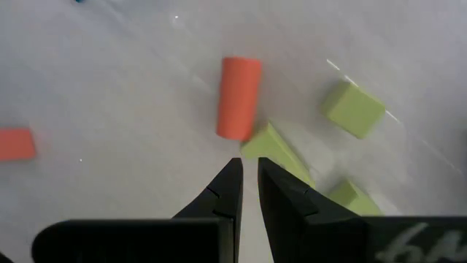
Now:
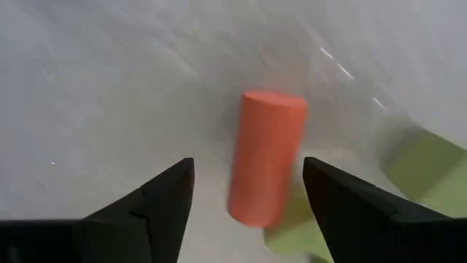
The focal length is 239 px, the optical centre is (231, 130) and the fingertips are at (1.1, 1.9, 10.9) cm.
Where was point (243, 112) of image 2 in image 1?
[223, 70]
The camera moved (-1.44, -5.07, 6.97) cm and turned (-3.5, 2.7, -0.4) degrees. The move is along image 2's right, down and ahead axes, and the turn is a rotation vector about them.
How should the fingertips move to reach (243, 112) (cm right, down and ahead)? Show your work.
Same point in image 1: (223, 70)
Lens distortion: small
Without the rotation = (223, 70) rotated by (3.5, -2.7, 0.4) degrees = (212, 54)
Parallax in y = 54 - 112 = -58 px
Pixels from centre = 54 - 130 = -76 px
Depth = (focal length * move down - pixels from centre * move ahead) / parallax = (239 * (-5.07) - (-76) * 6.97) / (-58) = (-1211.73 - (-529.72)) / (-58) = -682.01 / (-58) = 11.8 cm
Right of the camera = (x - centre x) * depth / focal length = (243 - 231) * 11.8 / 239 = 0.6 cm
Down from the camera = (y - centre y) * depth / focal length = (112 - 130) * 11.8 / 239 = -0.9 cm
Offset = (right, down, depth) - fingertips = (0.6, -0.9, 11.8) - (1.1, 1.9, 10.9) = (-0.5, -2.8, 0.9) cm
Would the fingertips close on that exact spot? no
